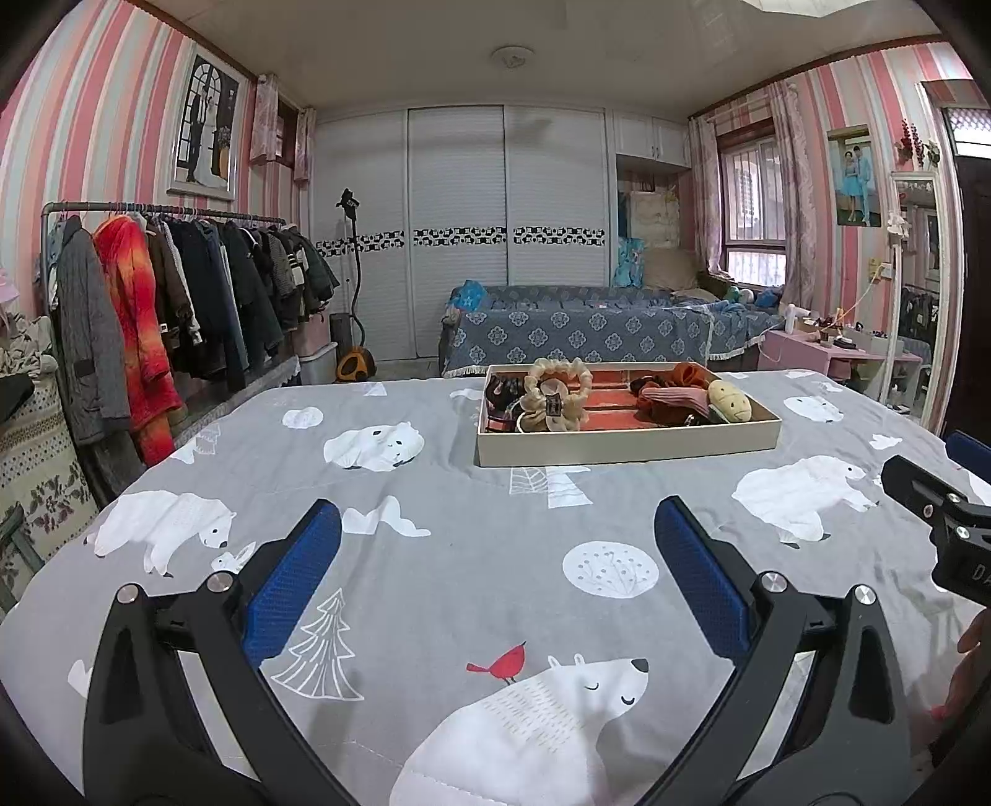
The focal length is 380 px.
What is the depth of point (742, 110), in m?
2.122
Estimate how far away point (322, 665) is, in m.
0.148
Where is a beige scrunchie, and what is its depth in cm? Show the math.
Pixel: (534, 418)
Edges: (524, 395), (588, 395)
Size in pixels = 588 - 524 = 64 px
True size ~ 6.4 cm
Depth = focal length * true size / size in pixels = 380 * 6.4 / 64 = 38.0 cm
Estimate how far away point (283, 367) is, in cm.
224.0
